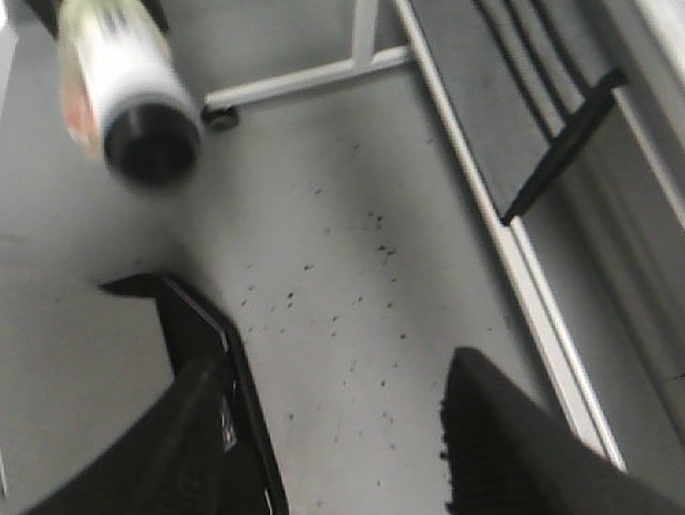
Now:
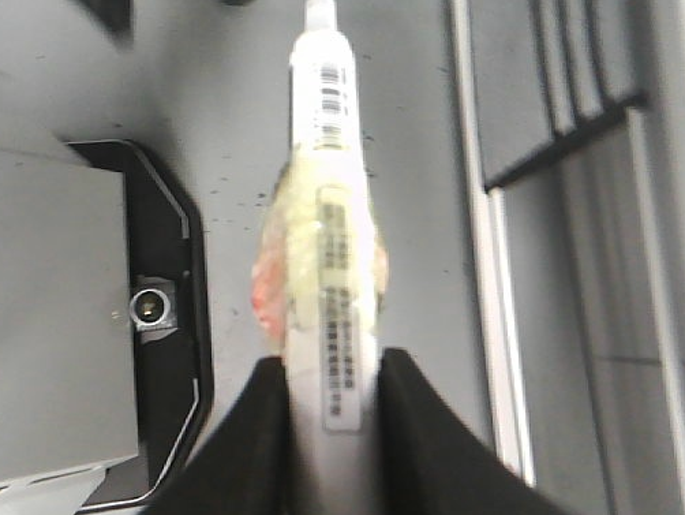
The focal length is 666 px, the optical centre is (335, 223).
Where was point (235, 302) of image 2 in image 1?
[288, 406]
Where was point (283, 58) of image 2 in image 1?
[278, 166]
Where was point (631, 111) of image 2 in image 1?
[615, 91]
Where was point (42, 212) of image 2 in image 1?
[86, 343]
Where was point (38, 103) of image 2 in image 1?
[62, 259]
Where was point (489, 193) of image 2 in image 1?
[509, 225]
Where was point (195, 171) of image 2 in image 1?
[222, 287]
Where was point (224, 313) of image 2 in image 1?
[278, 420]
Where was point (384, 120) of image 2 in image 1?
[388, 198]
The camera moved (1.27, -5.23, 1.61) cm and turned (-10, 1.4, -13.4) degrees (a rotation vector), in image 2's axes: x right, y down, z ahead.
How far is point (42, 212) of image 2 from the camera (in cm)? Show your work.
Match in image 1: (86, 343)
Lens distortion: small
Without the rotation = (86, 343) rotated by (10, -1.4, 13.4) degrees = (62, 164)
Disparity in y = 164 − 212 = -48 px
Pixels from centre = 164 − 223 = -59 px
Depth = (focal length × move down − pixels from centre × move ahead) / disparity = (666 × (-5.23) − (-59) × 1.61) / (-48) = (-3483.18 − (-94.99)) / (-48) = -3388.19 / (-48) = 70.6 cm
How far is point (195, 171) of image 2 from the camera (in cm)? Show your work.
Match in image 1: (222, 287)
Lens distortion: small
Without the rotation = (222, 287) rotated by (10, -1.4, 13.4) degrees = (207, 141)
Disparity in y = 141 − 171 = -30 px
Pixels from centre = 141 − 223 = -82 px
Depth = (focal length × move down − pixels from centre × move ahead) / disparity = (666 × (-5.23) − (-82) × 1.61) / (-30) = (-3483.18 − (-132.02)) / (-30) = -3351.16 / (-30) = 111.7 cm
